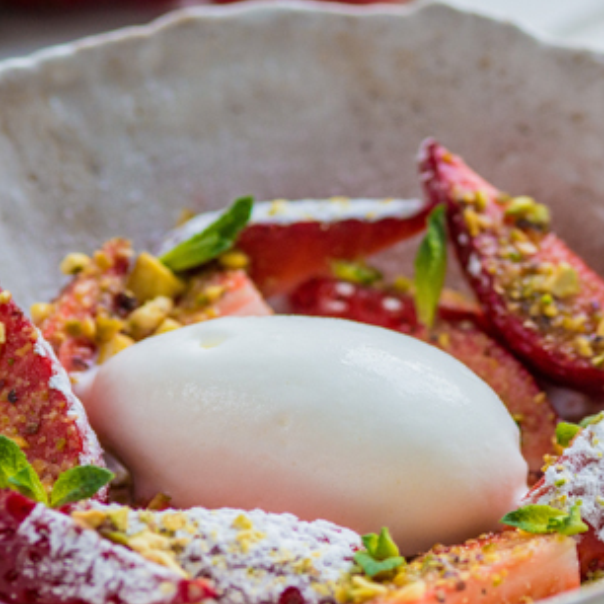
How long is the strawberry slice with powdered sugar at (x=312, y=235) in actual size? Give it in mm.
Roughly 45mm at its longest.
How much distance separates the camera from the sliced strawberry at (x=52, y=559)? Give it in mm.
207mm.
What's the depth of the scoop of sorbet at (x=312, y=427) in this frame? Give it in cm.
I'd say 24.0cm.
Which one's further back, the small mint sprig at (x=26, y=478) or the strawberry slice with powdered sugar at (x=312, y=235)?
I think the strawberry slice with powdered sugar.
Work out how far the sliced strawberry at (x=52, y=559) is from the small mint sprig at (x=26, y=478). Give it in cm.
roughly 2.0cm
